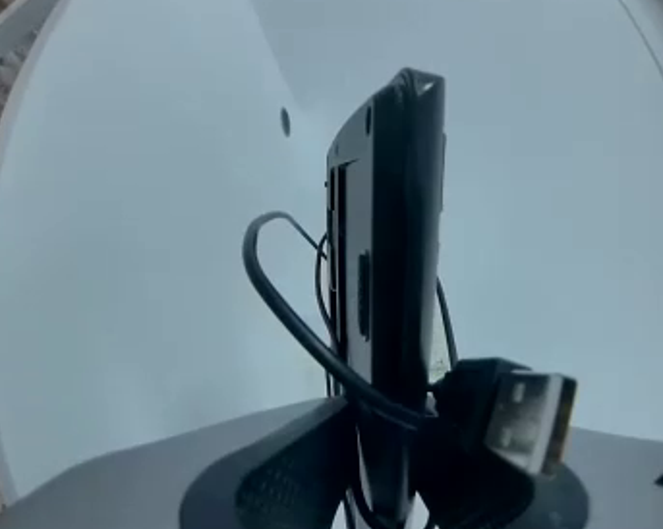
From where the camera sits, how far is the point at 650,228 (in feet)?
1.822

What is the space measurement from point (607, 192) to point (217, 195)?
965 mm

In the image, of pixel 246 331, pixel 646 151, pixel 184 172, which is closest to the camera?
pixel 184 172

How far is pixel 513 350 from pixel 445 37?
867 mm

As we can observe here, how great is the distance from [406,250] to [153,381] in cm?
25.3

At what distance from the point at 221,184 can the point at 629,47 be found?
132.1cm

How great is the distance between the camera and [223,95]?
37.3cm

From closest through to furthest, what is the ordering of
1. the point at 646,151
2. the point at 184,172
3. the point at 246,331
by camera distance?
the point at 184,172 → the point at 246,331 → the point at 646,151

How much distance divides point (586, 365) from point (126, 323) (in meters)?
0.933

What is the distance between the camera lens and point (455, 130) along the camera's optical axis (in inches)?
27.17

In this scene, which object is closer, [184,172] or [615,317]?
[184,172]

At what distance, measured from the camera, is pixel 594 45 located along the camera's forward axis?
0.553 metres

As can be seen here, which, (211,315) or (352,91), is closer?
(211,315)

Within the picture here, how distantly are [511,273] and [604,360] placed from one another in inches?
15.14

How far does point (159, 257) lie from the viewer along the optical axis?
0.256 metres

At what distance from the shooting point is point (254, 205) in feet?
1.602

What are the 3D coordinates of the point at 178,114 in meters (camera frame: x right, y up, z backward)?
(-0.167, 0.155, -0.280)

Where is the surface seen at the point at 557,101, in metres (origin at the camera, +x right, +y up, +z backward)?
(0.625, 0.469, -0.599)

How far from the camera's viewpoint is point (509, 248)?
643 mm

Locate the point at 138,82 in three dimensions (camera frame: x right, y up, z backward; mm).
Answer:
(-176, 155, -214)

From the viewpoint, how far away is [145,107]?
0.229 m

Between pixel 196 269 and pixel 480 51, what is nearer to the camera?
pixel 196 269

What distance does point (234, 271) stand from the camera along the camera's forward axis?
0.405 metres
